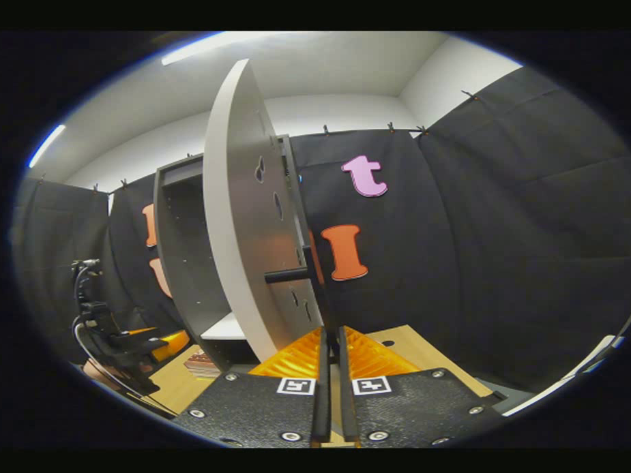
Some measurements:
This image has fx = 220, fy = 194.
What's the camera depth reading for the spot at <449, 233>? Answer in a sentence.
That's 107.1cm.

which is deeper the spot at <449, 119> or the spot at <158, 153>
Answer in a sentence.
The spot at <158, 153> is more distant.

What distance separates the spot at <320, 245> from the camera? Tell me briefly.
Depth: 112.6cm.

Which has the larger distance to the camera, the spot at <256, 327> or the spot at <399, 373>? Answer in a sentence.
My answer is the spot at <256, 327>.

